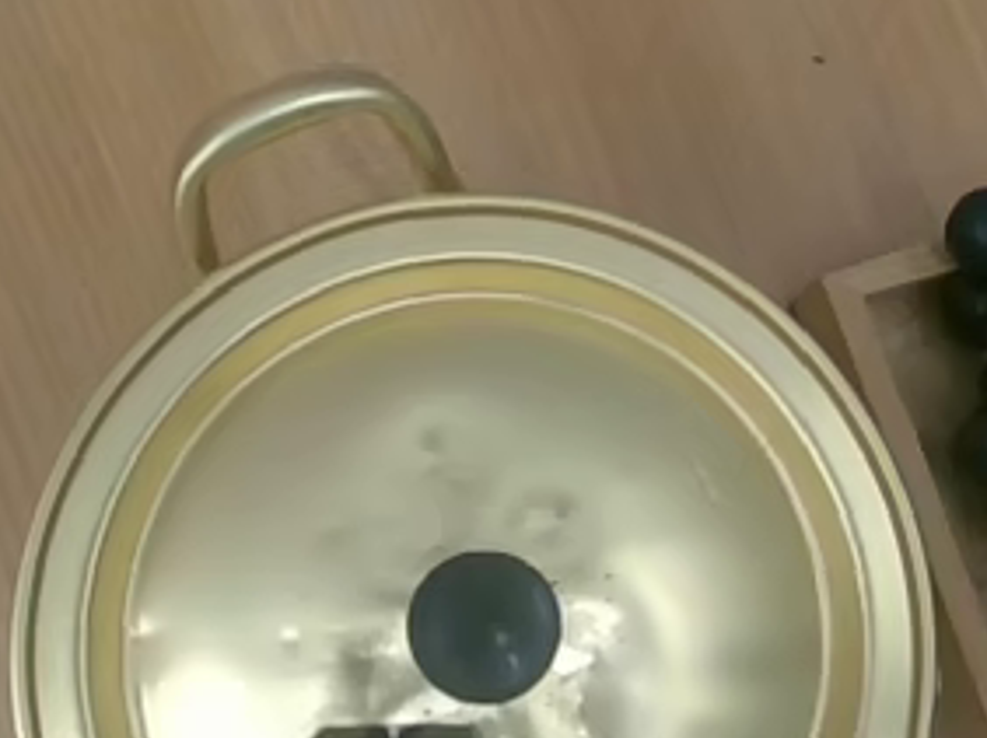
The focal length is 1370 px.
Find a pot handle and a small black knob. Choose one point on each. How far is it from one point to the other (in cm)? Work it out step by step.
Pot handle: pixel (302, 99), depth ≈ 25.0 cm
Small black knob: pixel (481, 613), depth ≈ 23.0 cm
Gap across the image ≈ 9.8 cm
Depth gap = 25.0 - 23.0 = 2.0 cm
Distance = sqrt(gap across the image^2 + depth gap^2) = sqrt(9.8^2 + 2.0^2) = 10.0 cm
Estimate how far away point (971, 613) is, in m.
0.31
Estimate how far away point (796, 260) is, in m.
0.35
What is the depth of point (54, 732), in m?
0.25
